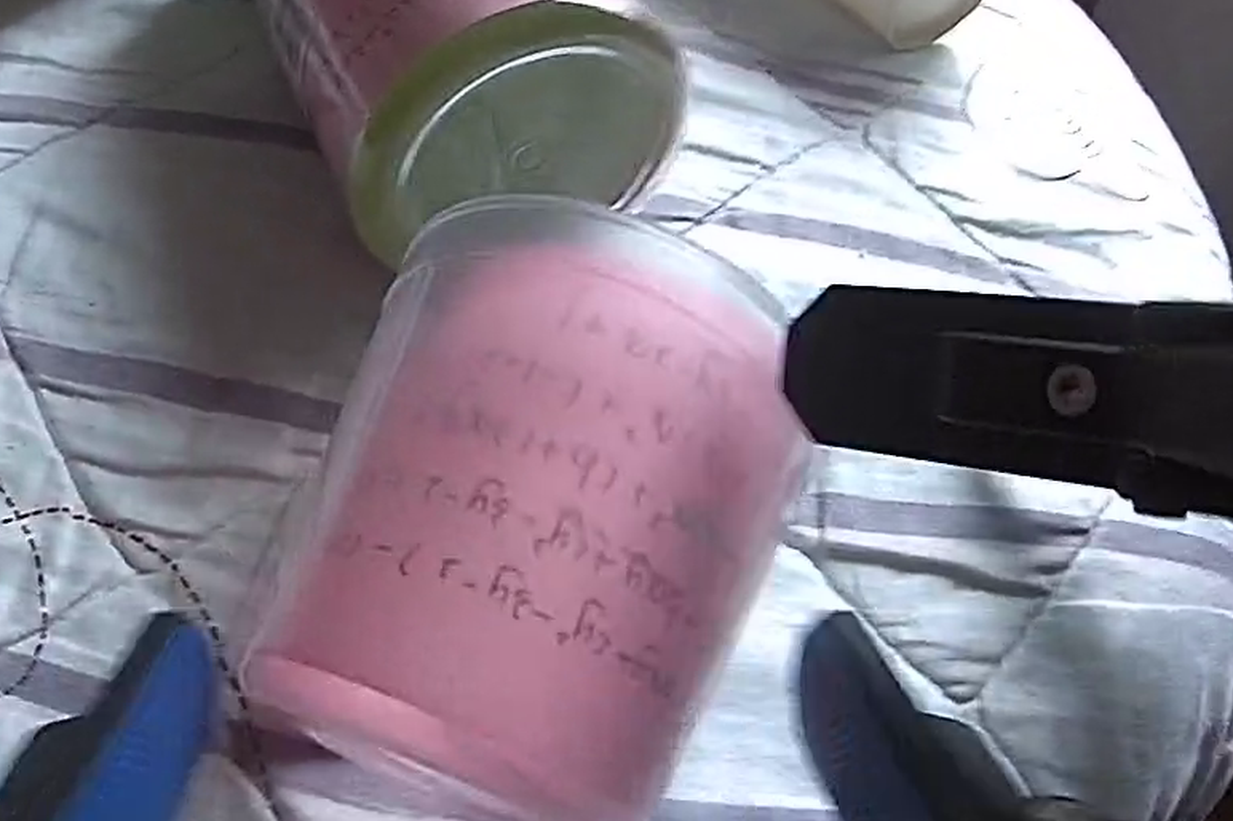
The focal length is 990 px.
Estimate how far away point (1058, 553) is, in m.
0.168
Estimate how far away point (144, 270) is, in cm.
19.0
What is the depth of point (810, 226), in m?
0.214
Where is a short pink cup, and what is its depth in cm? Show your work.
Location: (515, 582)
Endpoints: (426, 775), (665, 233)
Size in the image = √((665 − 426)² + (775 − 233)²) = 592 px
Real size ≈ 6.9 cm
Depth = focal length × real size ÷ size in the image = 990 × 6.9 ÷ 592 = 11.5 cm
